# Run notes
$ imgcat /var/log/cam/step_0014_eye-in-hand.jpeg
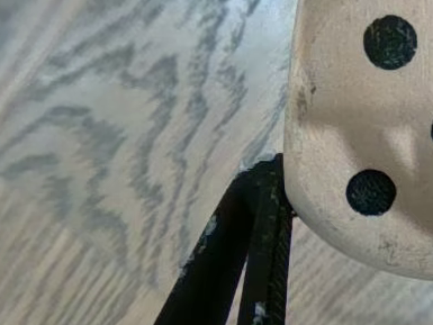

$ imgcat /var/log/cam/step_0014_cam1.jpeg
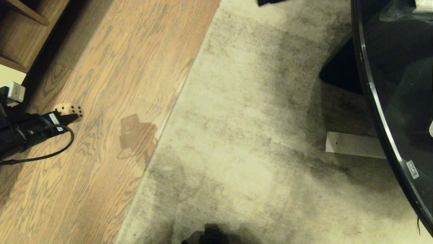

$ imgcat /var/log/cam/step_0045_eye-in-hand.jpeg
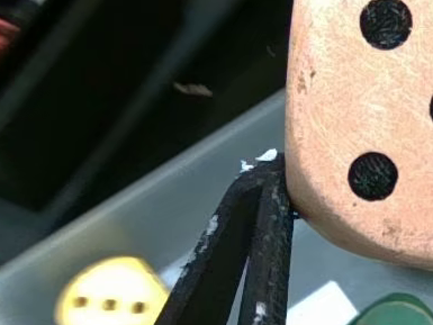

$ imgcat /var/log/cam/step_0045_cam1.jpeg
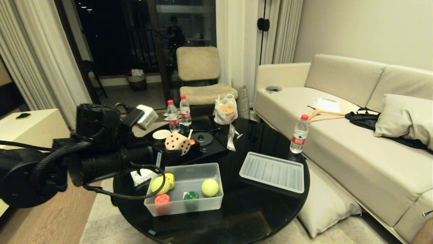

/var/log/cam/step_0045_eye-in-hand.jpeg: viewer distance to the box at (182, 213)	0.41 meters.
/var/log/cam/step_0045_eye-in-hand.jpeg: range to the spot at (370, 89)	0.11 meters.
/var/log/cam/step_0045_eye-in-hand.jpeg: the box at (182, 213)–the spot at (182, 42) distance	0.16 meters.
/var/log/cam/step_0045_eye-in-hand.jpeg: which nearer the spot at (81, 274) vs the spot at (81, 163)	The spot at (81, 274).
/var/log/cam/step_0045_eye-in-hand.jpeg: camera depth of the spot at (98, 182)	0.48 meters.
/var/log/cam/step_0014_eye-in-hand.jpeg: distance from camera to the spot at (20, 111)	0.36 meters.
